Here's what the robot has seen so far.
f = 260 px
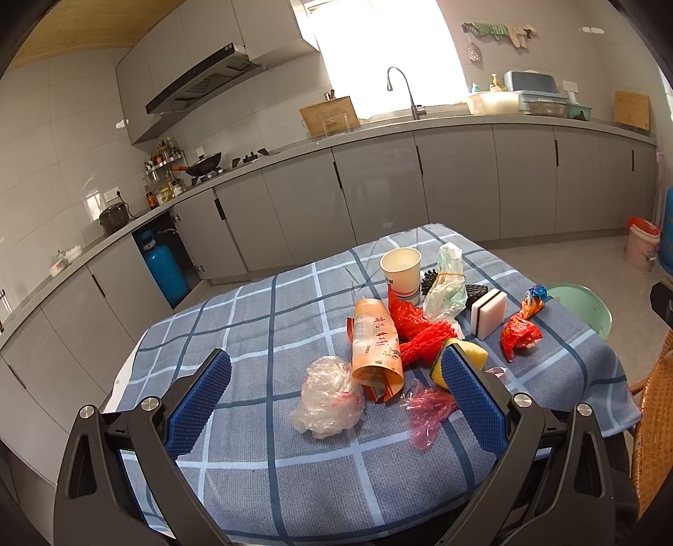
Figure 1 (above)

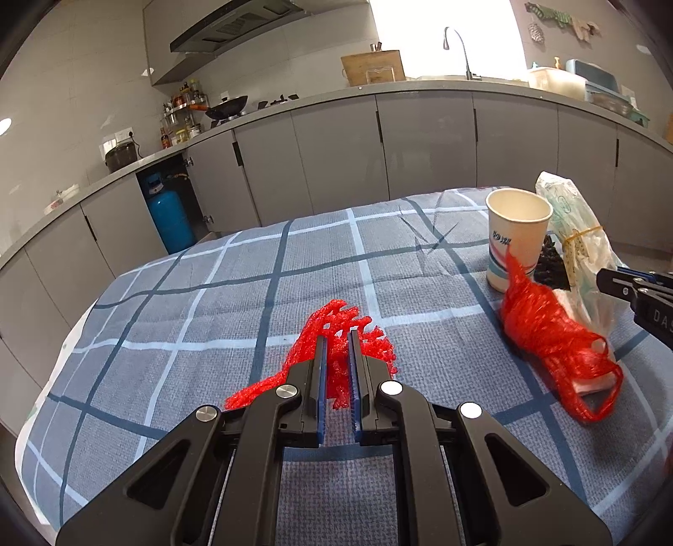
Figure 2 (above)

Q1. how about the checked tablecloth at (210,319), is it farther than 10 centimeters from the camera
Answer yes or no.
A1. Yes

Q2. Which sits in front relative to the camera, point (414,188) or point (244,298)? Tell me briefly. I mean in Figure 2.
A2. Point (244,298) is closer.

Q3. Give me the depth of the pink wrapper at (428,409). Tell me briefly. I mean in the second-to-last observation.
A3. That's 24.7 centimeters.

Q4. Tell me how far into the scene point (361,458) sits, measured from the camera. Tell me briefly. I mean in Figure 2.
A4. About 12.8 centimeters.

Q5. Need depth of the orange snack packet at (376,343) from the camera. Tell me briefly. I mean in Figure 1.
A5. Approximately 32.6 centimeters.

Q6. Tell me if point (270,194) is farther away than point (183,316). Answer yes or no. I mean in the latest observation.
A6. Yes

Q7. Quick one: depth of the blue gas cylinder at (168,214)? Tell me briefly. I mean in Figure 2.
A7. Approximately 145.2 centimeters.

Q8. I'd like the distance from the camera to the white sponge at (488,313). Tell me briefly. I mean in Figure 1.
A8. Approximately 30.2 centimeters.

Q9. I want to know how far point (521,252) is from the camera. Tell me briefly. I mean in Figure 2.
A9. Depth: 17.9 centimeters.

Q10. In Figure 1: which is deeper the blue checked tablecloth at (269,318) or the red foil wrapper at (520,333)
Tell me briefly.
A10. I'd go with the blue checked tablecloth.

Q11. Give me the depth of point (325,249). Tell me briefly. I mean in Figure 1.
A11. Somewhere near 157.2 centimeters.

